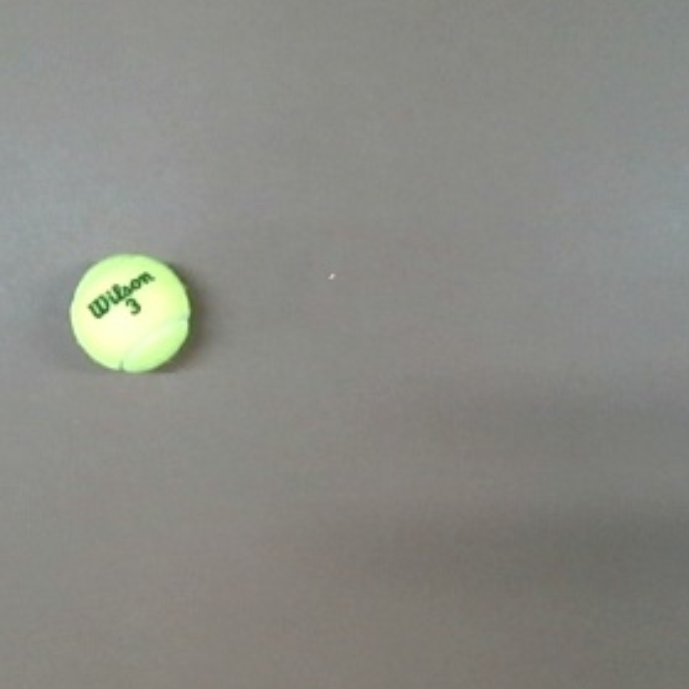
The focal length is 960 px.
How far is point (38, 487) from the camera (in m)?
0.60
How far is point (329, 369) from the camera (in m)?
0.60
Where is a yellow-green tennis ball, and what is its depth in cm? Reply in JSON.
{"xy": [134, 304], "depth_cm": 53.3}
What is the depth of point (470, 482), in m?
0.60
